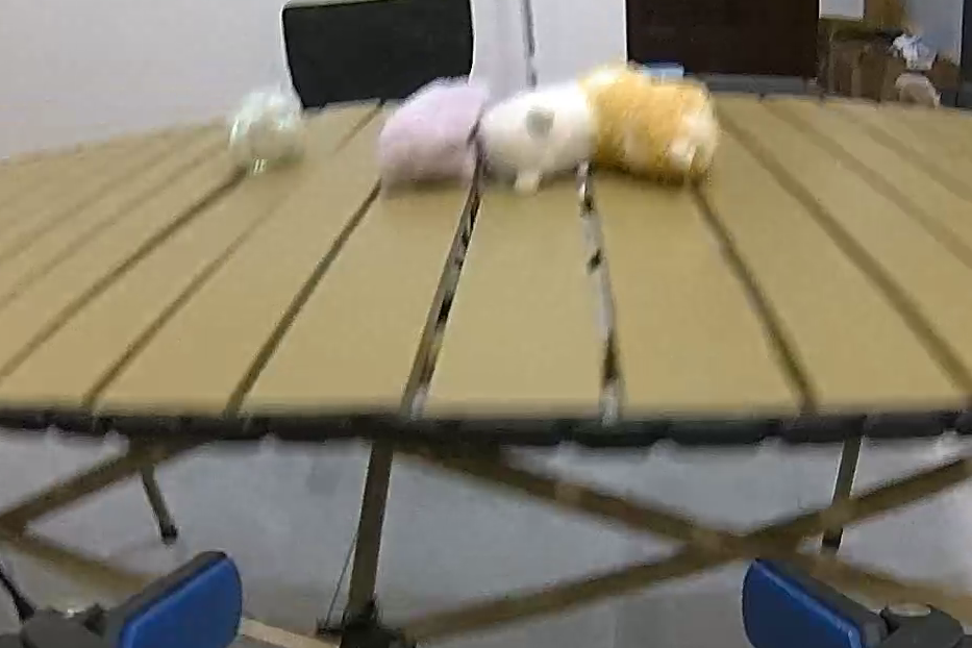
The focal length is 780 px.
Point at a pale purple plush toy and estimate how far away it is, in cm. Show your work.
Position in the image: (426, 141)
Opposite edges: (380, 133), (474, 133)
Size in the image = 474 - 380 = 94 px
Real size ~ 5.3 cm
Distance from the camera = focal length * real size / size in the image = 780 * 5.3 / 94 = 44.0 cm
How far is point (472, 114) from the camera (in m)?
0.42
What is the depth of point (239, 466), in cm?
106.0
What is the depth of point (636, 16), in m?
3.72
